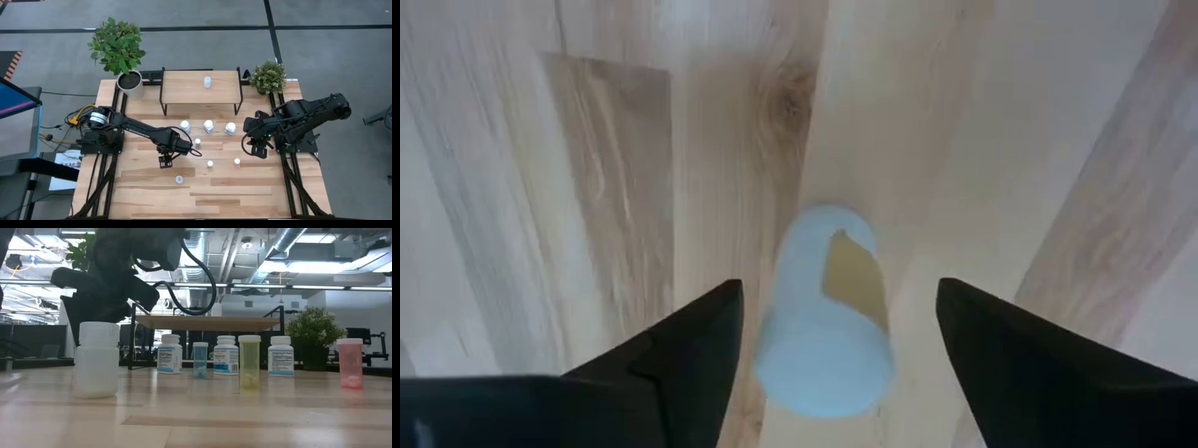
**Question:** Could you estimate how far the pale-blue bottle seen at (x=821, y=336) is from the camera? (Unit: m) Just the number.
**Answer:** 0.091

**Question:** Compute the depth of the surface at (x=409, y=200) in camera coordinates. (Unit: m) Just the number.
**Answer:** 0.153

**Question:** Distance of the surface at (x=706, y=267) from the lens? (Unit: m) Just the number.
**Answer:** 0.159

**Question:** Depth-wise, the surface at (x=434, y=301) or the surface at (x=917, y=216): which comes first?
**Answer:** surface at (x=917, y=216)

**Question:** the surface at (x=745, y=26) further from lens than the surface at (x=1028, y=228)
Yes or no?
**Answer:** no

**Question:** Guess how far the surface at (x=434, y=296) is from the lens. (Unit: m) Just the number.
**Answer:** 0.178

